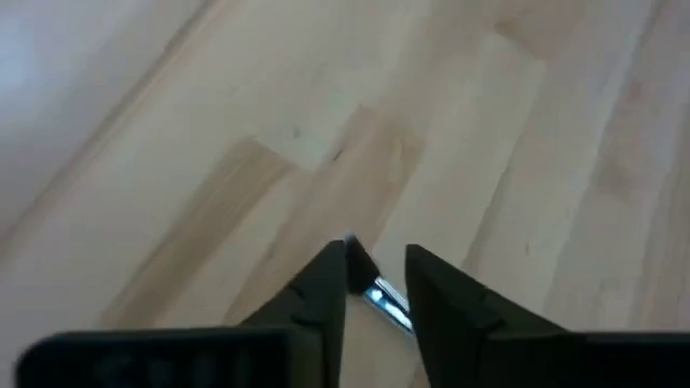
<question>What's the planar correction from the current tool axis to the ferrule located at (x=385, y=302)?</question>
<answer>It's 0.007 m right and 0.046 m down.</answer>
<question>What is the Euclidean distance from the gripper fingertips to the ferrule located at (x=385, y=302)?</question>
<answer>My estimate: 0.061 m.</answer>
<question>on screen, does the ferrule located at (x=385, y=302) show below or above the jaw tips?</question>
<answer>In the camera image, the ferrule located at (x=385, y=302) is below the jaw tips.</answer>
